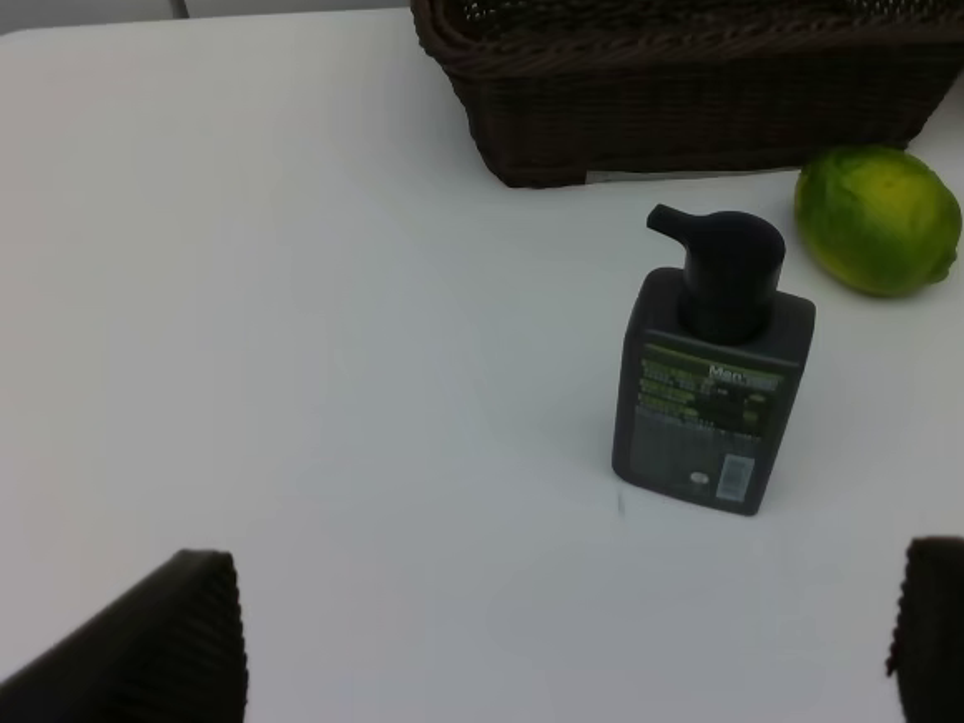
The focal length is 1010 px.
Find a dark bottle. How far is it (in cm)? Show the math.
Pixel: (718, 341)
Opposite edges: (624, 340), (802, 375)
Size in pixels = sqrt((802 - 624)^2 + (375 - 340)^2) = 181 px
Physical size ≈ 6.2 cm
Depth = focal length * physical size / size in pixels = 1010 * 6.2 / 181 = 34.6 cm
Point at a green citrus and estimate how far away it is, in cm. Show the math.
Pixel: (876, 215)
Opposite edges: (878, 147), (878, 295)
Size in pixels = 295 - 147 = 148 px
Physical size ≈ 6.9 cm
Depth = focal length * physical size / size in pixels = 1010 * 6.9 / 148 = 47.1 cm
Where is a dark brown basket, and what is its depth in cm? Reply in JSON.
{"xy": [600, 49], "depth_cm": 45.6}
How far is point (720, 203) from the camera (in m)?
0.54
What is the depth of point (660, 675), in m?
0.37
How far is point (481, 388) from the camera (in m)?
0.45
